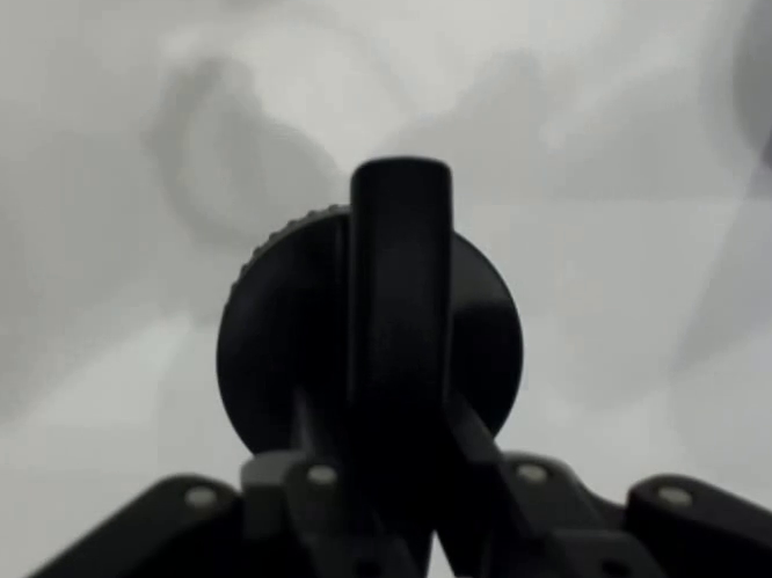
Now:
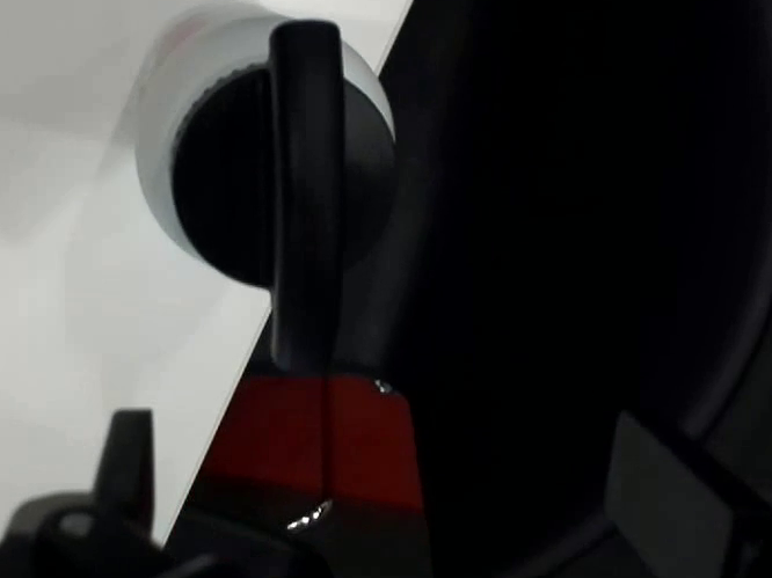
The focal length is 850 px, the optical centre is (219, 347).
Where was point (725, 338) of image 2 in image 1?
out of view
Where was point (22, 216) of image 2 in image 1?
[616, 349]
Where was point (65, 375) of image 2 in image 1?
hidden
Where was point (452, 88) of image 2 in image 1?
out of view
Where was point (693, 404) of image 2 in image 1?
out of view
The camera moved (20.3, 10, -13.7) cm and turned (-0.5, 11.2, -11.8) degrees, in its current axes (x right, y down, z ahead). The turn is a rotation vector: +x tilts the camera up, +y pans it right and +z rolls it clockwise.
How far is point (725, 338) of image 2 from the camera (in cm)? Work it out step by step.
In image 1: out of view, so can't triangulate
Depth by eye ≈ 46.9 cm
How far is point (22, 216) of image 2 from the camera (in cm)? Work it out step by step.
In image 1: (616, 349)
Lens distortion: small
Without the rotation = (616, 349) rotated by (0.5, -11.2, 11.8) degrees = (422, 401)
Disparity in x = 422 - 22 = 400 px
Pixels from centre = 422 - 219 = 203 px
Depth = (focal length · move right - pixels from centre · move ahead) / disparity = (850 · 20.3 - 203 · (-13.7)) / 400 = (17255 - (-2781.1)) / 400 = 20036.1 / 400 = 50.1 cm
